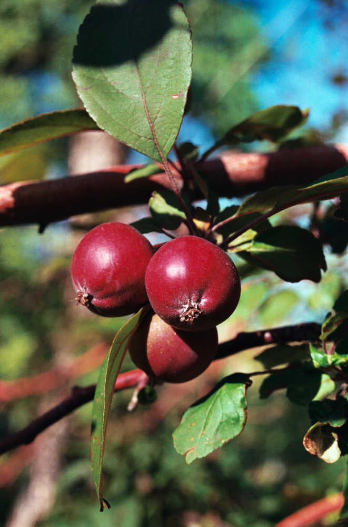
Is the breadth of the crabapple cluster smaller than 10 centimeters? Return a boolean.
True
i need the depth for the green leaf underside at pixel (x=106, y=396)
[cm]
22.7 centimeters
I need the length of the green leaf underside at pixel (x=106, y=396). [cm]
7.2 centimeters
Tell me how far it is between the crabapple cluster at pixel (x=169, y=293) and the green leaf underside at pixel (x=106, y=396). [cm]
4.2 centimeters
